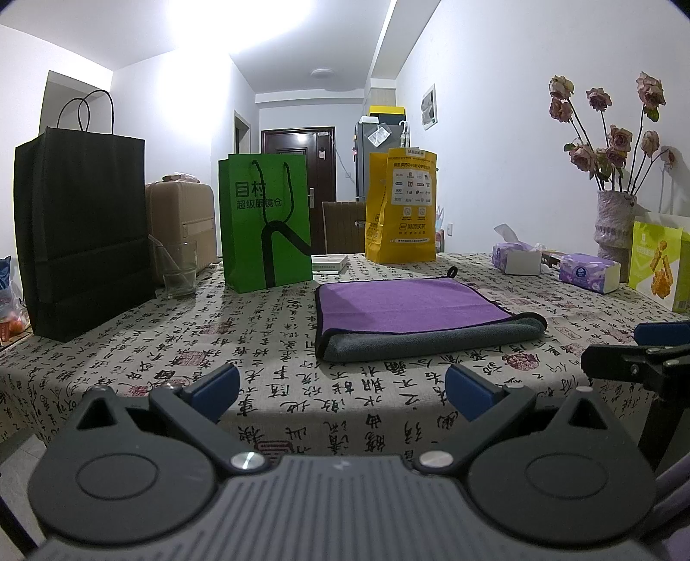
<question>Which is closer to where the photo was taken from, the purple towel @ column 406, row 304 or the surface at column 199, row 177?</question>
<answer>It's the purple towel @ column 406, row 304.</answer>
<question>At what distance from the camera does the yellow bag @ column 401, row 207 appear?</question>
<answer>80.4 cm from the camera.</answer>
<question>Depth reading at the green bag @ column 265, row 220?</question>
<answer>That's 60.7 cm.</answer>
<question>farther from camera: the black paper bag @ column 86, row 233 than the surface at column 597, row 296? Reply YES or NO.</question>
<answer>NO</answer>
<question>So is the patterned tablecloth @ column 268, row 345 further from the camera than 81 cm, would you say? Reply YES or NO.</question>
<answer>NO</answer>
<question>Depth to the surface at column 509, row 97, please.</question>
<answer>The depth is 120.4 cm.</answer>
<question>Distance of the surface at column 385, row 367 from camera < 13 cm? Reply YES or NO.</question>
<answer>NO</answer>
